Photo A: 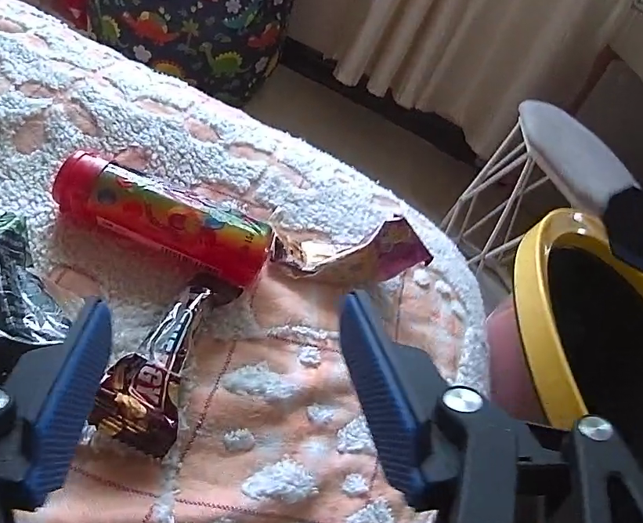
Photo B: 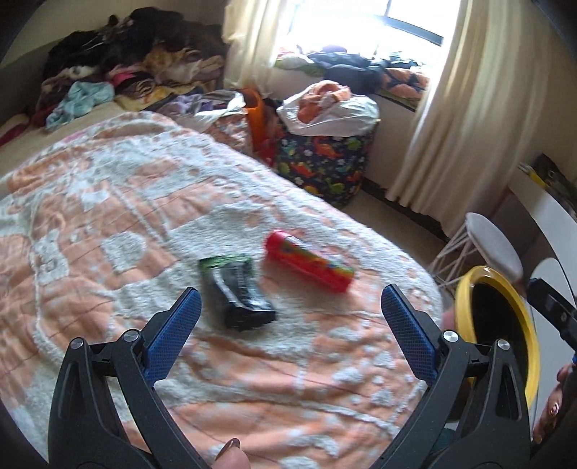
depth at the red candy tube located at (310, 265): 20.7 cm
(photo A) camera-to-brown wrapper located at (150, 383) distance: 14.9 cm
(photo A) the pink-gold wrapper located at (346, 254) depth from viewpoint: 23.1 cm
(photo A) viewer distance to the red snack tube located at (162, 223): 18.1 cm
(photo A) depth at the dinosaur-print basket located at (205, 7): 90.1 cm
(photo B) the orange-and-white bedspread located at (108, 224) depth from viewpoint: 19.6 cm
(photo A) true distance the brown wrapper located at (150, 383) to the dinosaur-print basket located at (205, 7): 96.5 cm
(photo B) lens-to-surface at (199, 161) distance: 32.6 cm
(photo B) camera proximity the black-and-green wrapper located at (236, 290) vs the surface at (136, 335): The surface at (136, 335)
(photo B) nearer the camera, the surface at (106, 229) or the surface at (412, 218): The surface at (106, 229)
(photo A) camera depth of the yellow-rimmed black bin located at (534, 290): 26.2 cm
